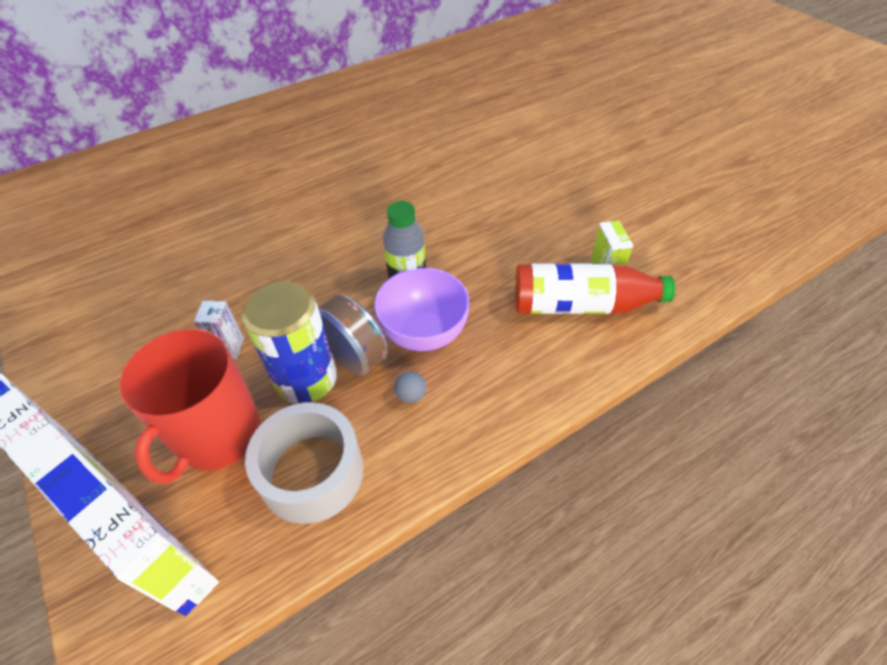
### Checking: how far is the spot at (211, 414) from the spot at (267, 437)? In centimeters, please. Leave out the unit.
5.9

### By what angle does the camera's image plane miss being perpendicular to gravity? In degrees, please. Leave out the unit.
38

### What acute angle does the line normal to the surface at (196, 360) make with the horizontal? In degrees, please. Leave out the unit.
1

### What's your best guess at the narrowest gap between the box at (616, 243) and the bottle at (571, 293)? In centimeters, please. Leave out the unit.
0.5

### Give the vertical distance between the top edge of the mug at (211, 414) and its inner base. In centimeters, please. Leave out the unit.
10.2

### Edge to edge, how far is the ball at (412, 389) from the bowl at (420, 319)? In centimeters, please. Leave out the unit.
2.5

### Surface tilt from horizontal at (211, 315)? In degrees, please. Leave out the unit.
3

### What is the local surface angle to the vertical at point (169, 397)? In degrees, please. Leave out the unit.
2

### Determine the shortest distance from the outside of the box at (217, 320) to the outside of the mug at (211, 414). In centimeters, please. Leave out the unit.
4.5

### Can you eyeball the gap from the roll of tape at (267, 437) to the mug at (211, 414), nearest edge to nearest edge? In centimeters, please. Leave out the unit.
1.8

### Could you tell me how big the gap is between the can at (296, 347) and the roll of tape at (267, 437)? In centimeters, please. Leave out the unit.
2.7

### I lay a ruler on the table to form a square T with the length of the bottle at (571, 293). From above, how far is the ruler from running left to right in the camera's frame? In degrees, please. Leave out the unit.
87

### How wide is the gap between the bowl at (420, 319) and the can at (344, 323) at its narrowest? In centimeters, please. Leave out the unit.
1.1

